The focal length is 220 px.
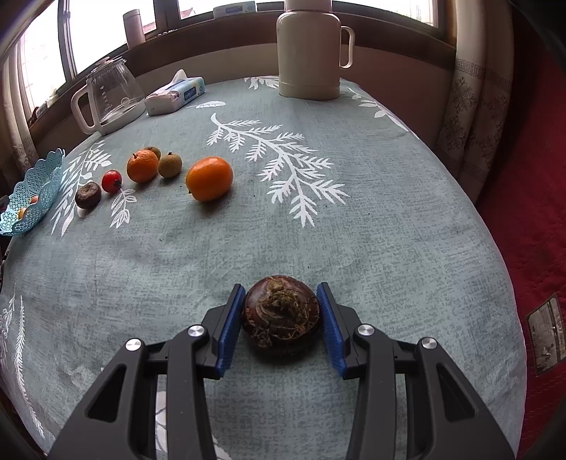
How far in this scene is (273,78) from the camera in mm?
450

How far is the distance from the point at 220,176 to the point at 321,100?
28.8cm

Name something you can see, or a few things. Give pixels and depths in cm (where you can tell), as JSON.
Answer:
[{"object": "big orange", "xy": [209, 178], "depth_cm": 16.5}, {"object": "green tablecloth", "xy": [371, 219], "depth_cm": 15.7}, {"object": "blue basket", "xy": [39, 191]}, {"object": "little red tomato", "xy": [111, 181], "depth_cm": 19.9}, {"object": "small brown fruit", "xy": [170, 165], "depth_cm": 20.2}, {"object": "round dark brown fruit", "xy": [281, 317], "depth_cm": 9.7}]

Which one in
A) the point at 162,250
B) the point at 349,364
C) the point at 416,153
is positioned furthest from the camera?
the point at 416,153

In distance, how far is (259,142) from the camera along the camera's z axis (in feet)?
0.788

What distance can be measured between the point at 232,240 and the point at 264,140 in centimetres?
14.7

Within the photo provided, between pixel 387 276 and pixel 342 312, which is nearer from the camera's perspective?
pixel 342 312

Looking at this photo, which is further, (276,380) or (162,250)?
(162,250)

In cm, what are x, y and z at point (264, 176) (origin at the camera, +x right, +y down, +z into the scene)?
(-1.5, -5.3, 19.9)

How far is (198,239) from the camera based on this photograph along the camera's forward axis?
0.514ft

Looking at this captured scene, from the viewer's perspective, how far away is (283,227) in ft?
0.520

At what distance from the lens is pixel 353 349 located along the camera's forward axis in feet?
0.229

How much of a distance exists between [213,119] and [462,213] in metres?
0.347

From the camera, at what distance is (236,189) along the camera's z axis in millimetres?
188

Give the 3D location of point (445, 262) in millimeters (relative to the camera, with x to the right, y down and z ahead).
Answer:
(119, 20, 124)

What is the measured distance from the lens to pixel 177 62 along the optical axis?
18.36 inches

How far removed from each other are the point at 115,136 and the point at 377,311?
542 millimetres

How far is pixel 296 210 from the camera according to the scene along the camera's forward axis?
0.554 feet
